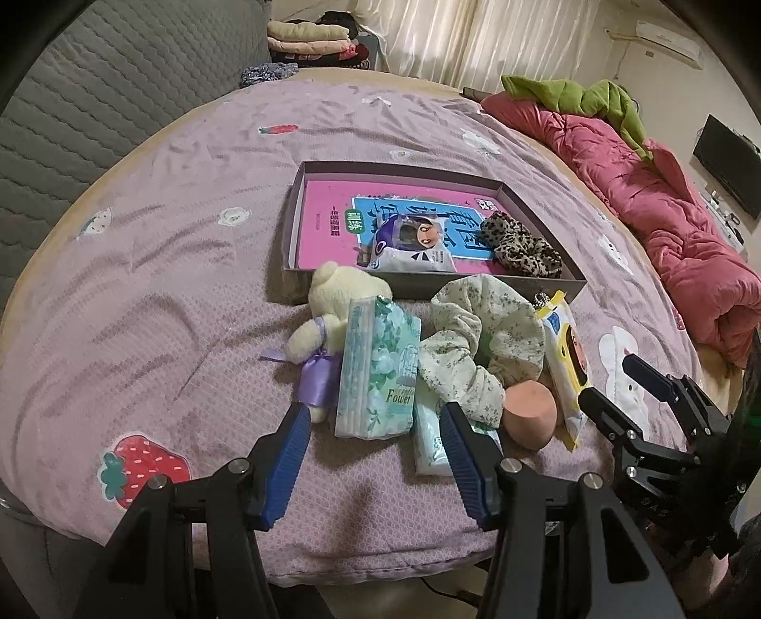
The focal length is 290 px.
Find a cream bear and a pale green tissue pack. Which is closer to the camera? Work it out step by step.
Cream bear: pixel (336, 284), depth ≈ 18.3 cm
Pale green tissue pack: pixel (379, 370), depth ≈ 14.8 cm
Compare the depths: 14.8 < 18.3
Closer to the camera: pale green tissue pack
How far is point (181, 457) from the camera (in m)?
0.149
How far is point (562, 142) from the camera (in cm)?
70.3
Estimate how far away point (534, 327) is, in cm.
17.5
